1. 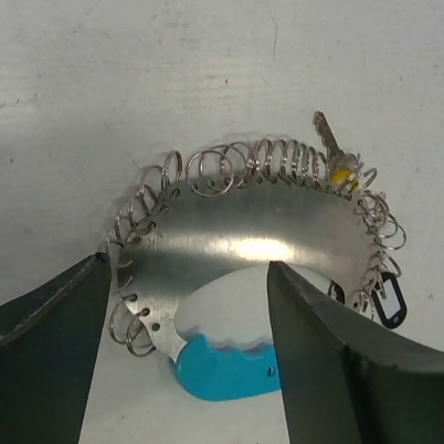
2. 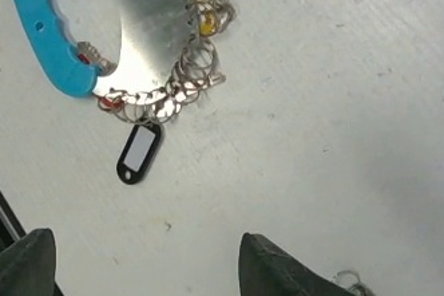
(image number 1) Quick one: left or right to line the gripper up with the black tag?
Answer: right
